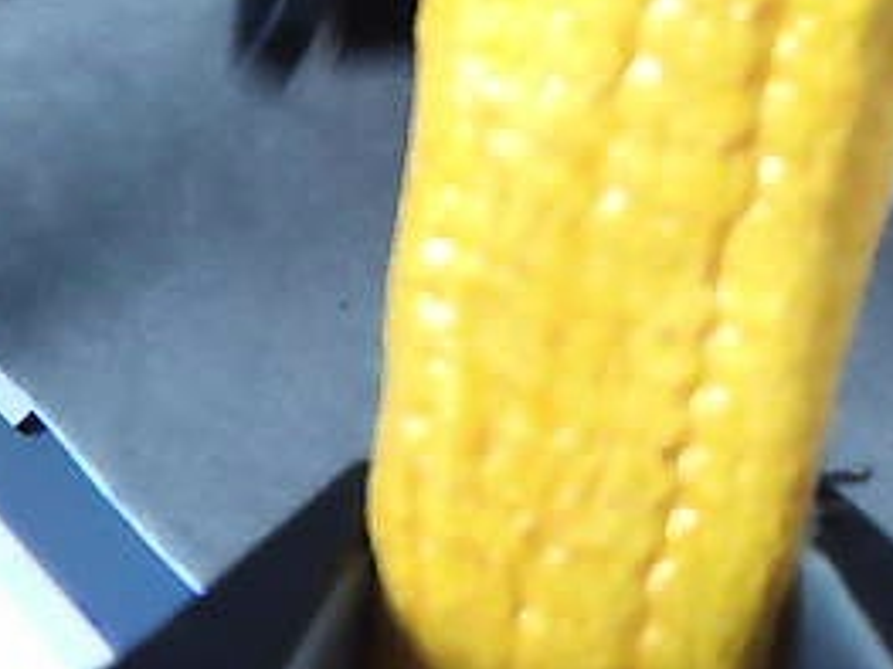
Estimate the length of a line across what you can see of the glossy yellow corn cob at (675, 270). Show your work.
Real size: about 3.0 cm
Endpoints: (398, 241), (861, 291)
Apparent size = sqrt((861 - 398)^2 + (291 - 241)^2) = 466 px
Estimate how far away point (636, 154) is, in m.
0.09
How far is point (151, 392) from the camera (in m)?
0.53
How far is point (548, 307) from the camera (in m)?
0.10
